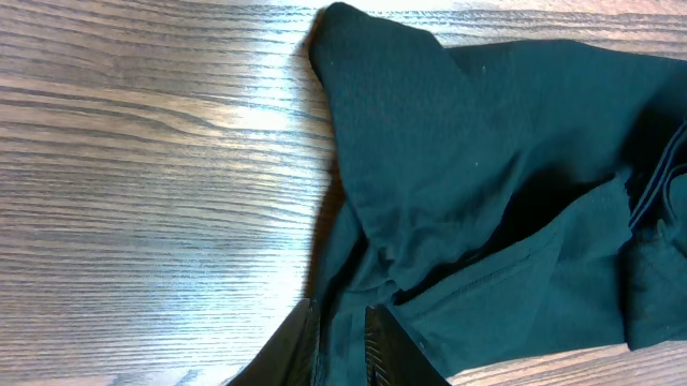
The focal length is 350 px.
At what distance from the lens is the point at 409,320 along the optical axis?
0.22 metres

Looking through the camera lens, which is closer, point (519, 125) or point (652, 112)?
point (519, 125)

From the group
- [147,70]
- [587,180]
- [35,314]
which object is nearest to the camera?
[147,70]

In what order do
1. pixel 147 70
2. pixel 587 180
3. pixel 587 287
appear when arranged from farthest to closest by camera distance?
pixel 587 287, pixel 587 180, pixel 147 70

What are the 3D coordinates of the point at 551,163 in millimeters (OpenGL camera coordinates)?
(128, 19, -215)

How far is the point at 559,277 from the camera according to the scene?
0.812 ft

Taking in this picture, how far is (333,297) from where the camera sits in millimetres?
208

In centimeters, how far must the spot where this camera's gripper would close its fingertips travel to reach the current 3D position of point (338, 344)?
13.3

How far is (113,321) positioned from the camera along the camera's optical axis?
190mm

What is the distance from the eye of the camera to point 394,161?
0.18m

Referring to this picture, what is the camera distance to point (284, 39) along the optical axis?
0.541 ft

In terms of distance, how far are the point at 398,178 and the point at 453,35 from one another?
82 millimetres

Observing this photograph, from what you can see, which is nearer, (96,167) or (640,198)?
(96,167)

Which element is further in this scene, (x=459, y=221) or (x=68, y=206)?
(x=459, y=221)

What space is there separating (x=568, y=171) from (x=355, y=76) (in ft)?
0.50

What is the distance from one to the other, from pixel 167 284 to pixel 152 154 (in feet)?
0.24

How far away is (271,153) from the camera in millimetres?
181

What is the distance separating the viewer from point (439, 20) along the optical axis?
18.0 centimetres

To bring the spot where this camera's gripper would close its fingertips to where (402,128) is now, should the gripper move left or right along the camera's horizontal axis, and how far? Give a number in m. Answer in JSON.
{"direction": "right", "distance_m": 0.029}

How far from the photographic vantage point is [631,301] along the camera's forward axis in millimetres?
265

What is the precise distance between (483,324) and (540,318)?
5.8cm

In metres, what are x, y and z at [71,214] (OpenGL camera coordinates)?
(-0.132, -0.010, -0.167)

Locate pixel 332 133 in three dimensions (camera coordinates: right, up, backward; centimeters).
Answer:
(-0.7, 3.2, -18.6)

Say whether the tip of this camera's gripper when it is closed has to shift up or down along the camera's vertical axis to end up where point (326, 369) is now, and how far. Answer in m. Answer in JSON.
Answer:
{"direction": "down", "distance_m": 0.076}

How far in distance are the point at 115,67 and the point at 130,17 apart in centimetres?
2.2

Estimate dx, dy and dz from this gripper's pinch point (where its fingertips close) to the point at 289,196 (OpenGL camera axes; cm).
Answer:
(-2.9, 3.2, -9.6)

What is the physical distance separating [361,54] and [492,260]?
14.3cm
